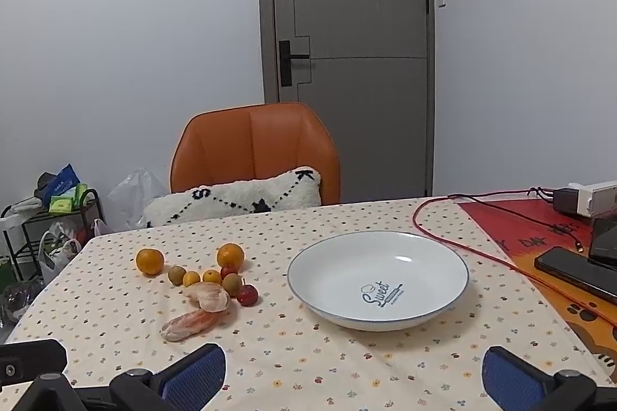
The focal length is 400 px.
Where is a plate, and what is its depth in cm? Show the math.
Pixel: (368, 281)
Edge pixels: (288, 280), (468, 280)
Apparent size = 468 - 288 = 180 px
Real size ≈ 20.5 cm
Distance from the camera = focal length * real size / apparent size = 400 * 20.5 / 180 = 45.6 cm
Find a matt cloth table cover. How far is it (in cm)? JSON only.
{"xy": [309, 389], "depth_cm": 34.3}
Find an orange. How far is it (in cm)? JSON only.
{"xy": [150, 259], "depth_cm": 52.8}
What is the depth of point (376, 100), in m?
2.02
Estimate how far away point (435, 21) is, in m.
1.86
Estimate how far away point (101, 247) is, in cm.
63.9
